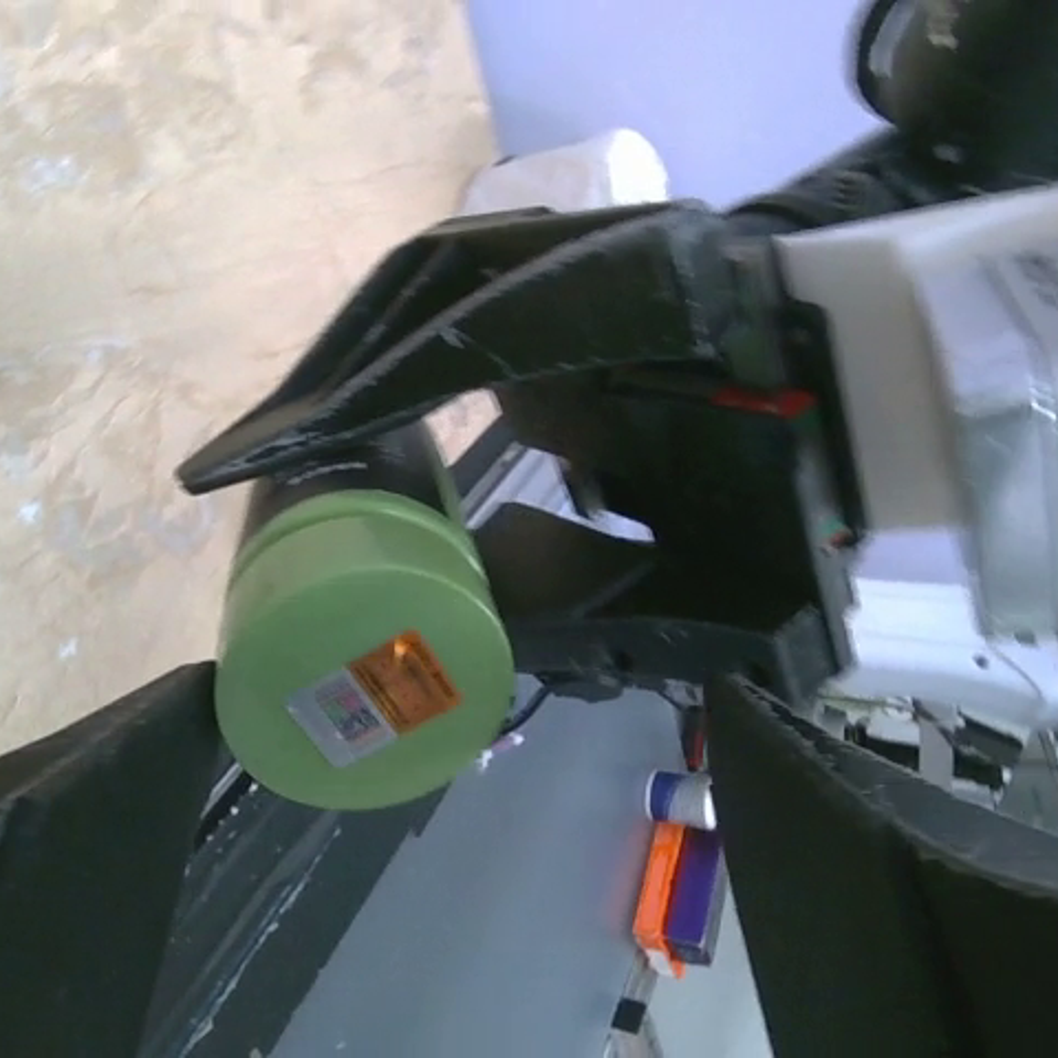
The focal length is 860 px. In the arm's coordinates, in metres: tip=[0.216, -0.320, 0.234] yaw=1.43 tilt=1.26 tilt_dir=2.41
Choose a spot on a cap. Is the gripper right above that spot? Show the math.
Cap: at (364, 664)
Spot straight below the gripper: (458, 677)
Gap right in the image: about -0.015 m
Gap up in the image: about 0.003 m
Image right, in the arm's axes = (cos(yaw), sin(yaw)) = (cos(1.43), sin(1.43)) = (0.140, 0.990)
Image up, in the arm's axes = (-sin(yaw), cos(yaw)) = (-0.990, 0.140)
Move = gap right * image right + gap up * image up = -0.015 * (0.140, 0.990) + 0.003 * (-0.990, 0.140) = (-0.005, -0.014) m
New position = tip + move = (0.216, -0.320) + (-0.005, -0.014) = (0.211, -0.334) m
Length of the move = sqrt((-0.005)^2 + (-0.014)^2) = 0.015 m
Lined up (within 0.02 m)? 0.015 < 0.02, so yes
